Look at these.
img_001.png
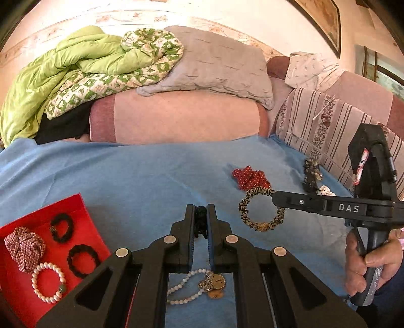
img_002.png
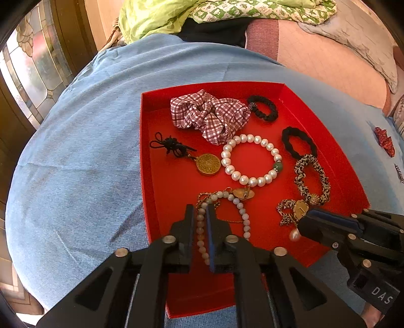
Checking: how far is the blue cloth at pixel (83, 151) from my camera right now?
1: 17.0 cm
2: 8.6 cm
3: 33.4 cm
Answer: 1: 17.0 cm
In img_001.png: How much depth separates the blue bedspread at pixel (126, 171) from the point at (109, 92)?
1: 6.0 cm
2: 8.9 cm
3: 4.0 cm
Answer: 1: 6.0 cm
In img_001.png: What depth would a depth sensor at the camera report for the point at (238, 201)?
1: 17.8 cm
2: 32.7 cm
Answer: 2: 32.7 cm
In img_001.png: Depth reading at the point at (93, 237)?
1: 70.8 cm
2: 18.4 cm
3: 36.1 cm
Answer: 2: 18.4 cm
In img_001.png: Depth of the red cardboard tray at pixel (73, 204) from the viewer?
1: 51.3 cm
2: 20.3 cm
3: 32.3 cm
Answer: 2: 20.3 cm
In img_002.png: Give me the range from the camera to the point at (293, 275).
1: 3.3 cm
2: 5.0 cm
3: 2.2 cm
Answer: 2: 5.0 cm
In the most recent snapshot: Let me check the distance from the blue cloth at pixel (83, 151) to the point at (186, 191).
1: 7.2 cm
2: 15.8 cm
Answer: 2: 15.8 cm
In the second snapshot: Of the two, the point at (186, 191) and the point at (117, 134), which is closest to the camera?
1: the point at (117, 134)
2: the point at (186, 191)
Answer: 2: the point at (186, 191)
